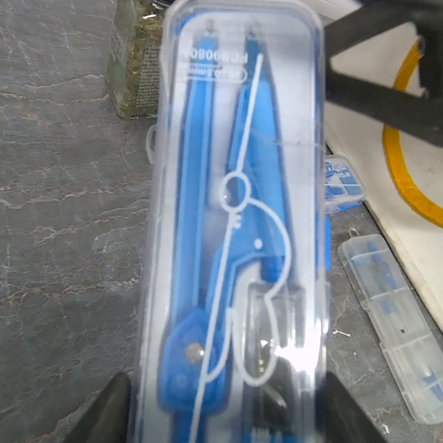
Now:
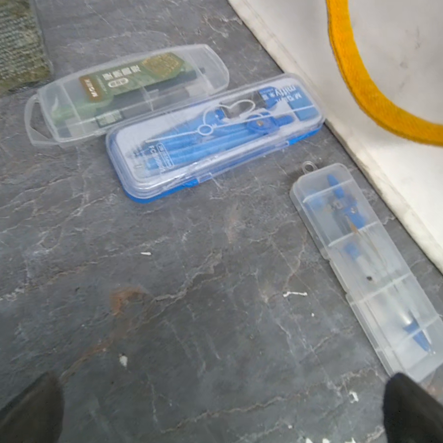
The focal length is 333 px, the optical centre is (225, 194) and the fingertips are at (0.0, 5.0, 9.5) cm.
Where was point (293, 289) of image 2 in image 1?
[339, 329]
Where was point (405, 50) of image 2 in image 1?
[433, 160]
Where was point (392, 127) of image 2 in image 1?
[425, 213]
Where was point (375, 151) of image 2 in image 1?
[400, 231]
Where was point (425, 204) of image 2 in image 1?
[437, 283]
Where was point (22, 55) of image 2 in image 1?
[156, 93]
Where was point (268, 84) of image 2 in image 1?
[326, 160]
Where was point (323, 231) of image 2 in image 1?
[365, 286]
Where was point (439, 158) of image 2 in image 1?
out of view
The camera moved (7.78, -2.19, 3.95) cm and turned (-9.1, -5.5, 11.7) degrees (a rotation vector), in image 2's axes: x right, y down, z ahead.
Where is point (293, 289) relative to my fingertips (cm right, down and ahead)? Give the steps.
Match in image 1: (339, 329)
Lens distortion: small
Corrected for the turn = (339, 329) rotated by (9.1, 5.5, -11.7) degrees = (390, 247)
Parallax in x = 390 - 293 = 97 px
Pixels from centre = 390 - 225 = 165 px
Depth = (focal length * move right - pixels from centre * move ahead) / parallax = (333 * 7.78 - 165 * 3.95) / 97 = (2590.74 - 651.75) / 97 = 1938.99 / 97 = 20.0 cm
Right of the camera ~ 4.1 cm
Down from the camera ~ 5.3 cm
Offset = (right, down, depth) - fingertips = (4.1, 5.3, 20.0) - (0.0, 5.0, 9.5) = (4.1, 0.3, 10.5) cm
Between the fingers? no
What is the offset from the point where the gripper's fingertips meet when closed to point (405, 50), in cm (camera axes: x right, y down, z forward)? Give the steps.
Match in image 1: (433, 160)
Lens distortion: small
Corrected for the turn = (433, 160) rotated by (9.1, 5.5, -11.7) degrees = (472, 51)
Parallax in x = 472 - 405 = 67 px
Pixels from centre = 472 - 225 = 247 px
Depth = (focal length * move right - pixels from centre * move ahead) / parallax = (333 * 7.78 - 247 * 3.95) / 67 = (2590.74 - 975.65) / 67 = 1615.09 / 67 = 24.1 cm
Right of the camera ~ 13.1 cm
Down from the camera ~ -9.8 cm
Offset = (right, down, depth) - fingertips = (13.1, -9.8, 24.1) - (0.0, 5.0, 9.5) = (13.1, -14.8, 14.6) cm
Between the fingers? no
